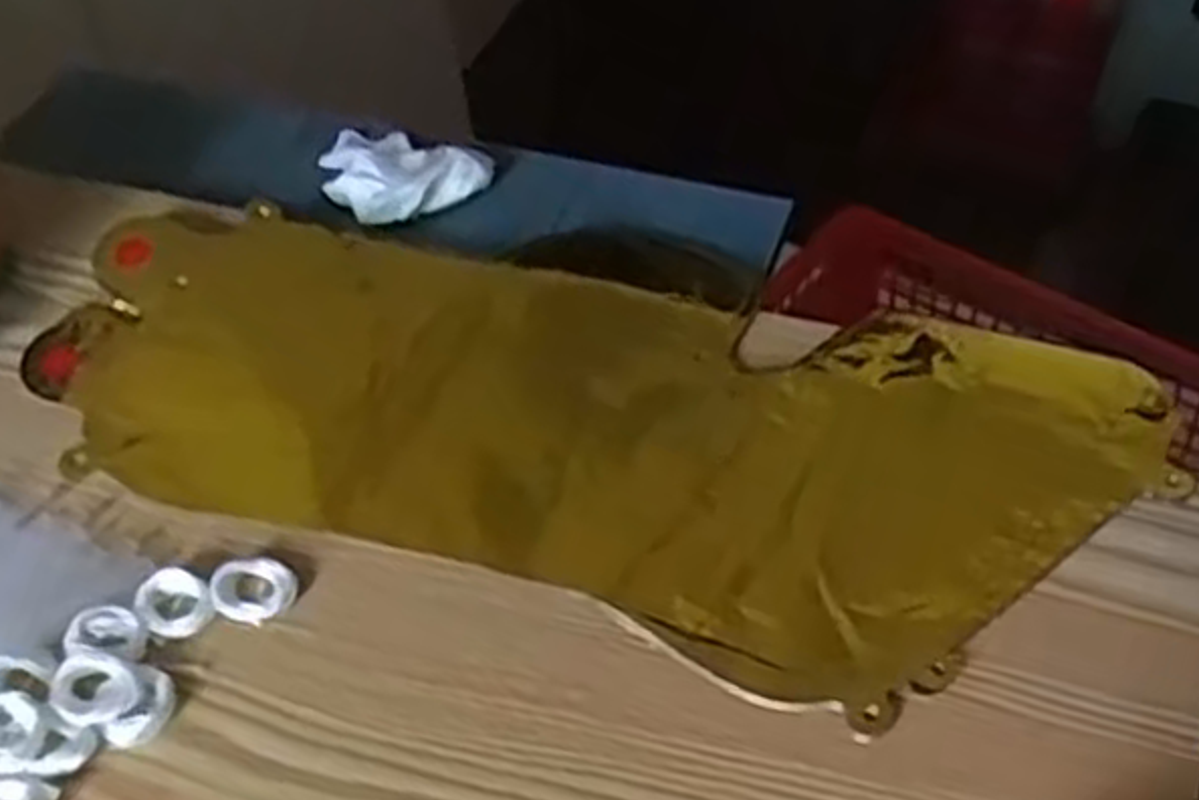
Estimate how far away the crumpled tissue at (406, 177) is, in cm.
64.0
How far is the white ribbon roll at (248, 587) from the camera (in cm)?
48.6
